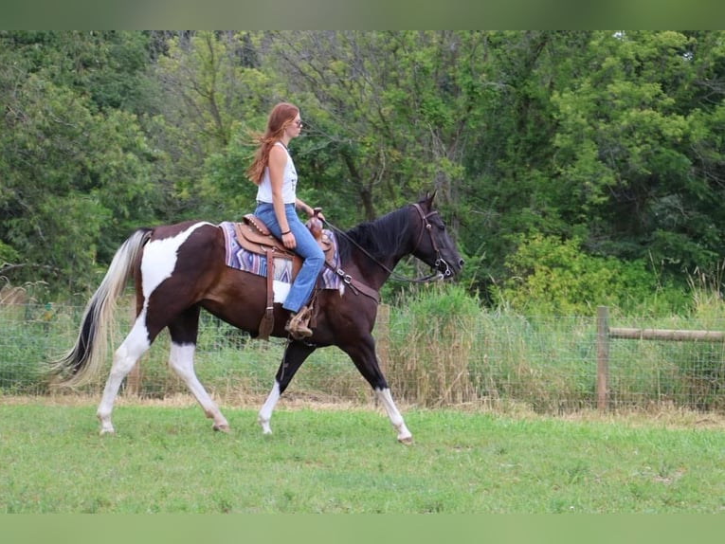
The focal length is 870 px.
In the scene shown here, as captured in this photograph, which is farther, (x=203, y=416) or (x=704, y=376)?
(x=704, y=376)

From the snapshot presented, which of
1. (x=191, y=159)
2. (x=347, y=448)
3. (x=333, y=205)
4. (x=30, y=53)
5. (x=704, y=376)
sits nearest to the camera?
(x=347, y=448)

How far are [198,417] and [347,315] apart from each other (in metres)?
2.27

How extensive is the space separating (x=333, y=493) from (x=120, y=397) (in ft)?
20.4

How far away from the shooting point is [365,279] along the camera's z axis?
310 inches

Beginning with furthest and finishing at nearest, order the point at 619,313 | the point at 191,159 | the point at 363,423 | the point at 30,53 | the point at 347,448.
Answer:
the point at 191,159, the point at 30,53, the point at 619,313, the point at 363,423, the point at 347,448

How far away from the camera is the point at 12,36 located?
17.6m

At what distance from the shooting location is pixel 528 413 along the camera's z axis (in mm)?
10306

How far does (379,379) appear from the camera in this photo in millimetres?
7613

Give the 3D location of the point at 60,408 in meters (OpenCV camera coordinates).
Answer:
(-3.41, 1.54, 9.83)

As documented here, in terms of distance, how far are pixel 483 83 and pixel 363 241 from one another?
15.8 metres

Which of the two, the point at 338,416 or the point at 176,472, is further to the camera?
the point at 338,416

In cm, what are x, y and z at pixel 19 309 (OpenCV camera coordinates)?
(-468, 51, 1188)

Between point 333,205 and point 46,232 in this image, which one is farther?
point 333,205

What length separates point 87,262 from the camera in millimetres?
17919

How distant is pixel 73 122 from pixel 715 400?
490 inches

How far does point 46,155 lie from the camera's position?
1682 cm

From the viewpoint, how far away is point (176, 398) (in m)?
10.9

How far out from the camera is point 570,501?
5.47 m

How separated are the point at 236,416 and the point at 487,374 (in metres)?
3.41

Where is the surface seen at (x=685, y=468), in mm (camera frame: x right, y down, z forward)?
(2475, 1506, 6669)

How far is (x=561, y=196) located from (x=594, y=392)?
45.6 ft

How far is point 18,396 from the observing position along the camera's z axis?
11.1 metres
